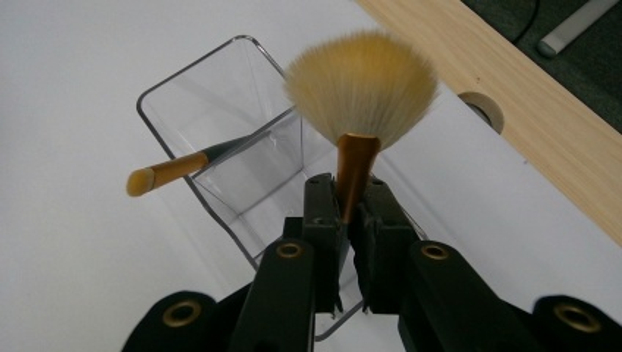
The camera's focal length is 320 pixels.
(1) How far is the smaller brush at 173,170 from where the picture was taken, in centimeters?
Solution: Looks like 11.4 centimeters.
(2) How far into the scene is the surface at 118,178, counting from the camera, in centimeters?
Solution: It's 23.7 centimeters away.
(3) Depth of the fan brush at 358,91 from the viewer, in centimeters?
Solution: 7.5 centimeters from the camera.
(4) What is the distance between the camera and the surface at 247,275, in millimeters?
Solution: The camera is 217 millimeters from the surface at 247,275.
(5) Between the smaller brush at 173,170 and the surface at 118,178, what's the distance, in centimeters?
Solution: Just about 15.5 centimeters.
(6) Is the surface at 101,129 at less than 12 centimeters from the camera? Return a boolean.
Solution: false
